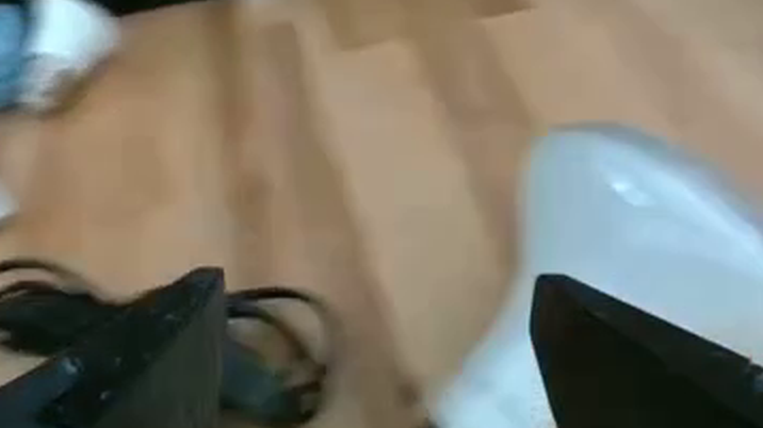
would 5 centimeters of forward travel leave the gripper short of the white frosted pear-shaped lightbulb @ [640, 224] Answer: yes
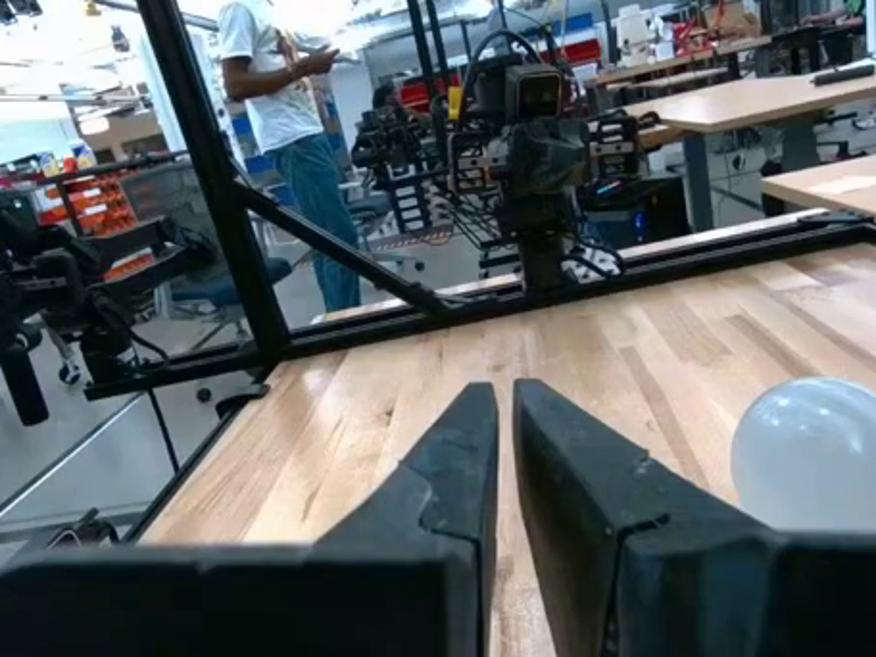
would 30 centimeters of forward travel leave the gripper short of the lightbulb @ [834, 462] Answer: no
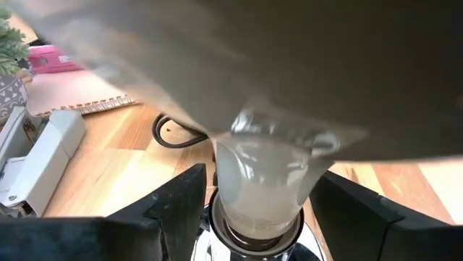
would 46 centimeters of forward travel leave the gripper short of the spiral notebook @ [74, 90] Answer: no
